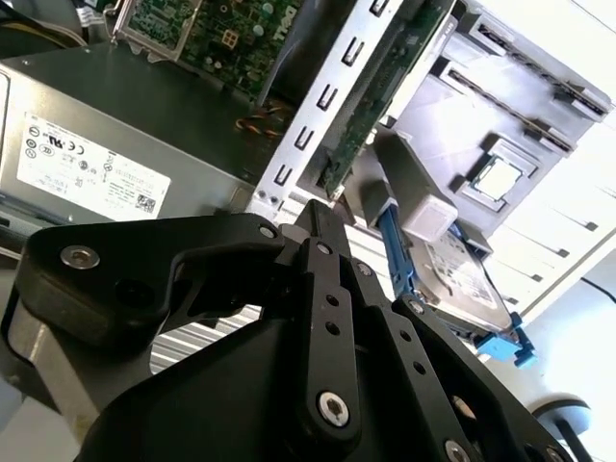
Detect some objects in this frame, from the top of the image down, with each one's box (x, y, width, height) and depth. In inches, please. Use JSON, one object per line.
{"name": "green circuit board", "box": [129, 0, 171, 98], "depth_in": 11.9}
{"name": "green circuit board", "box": [322, 0, 128, 197], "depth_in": 10.5}
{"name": "silver hard drive", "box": [409, 231, 102, 101], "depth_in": 11.8}

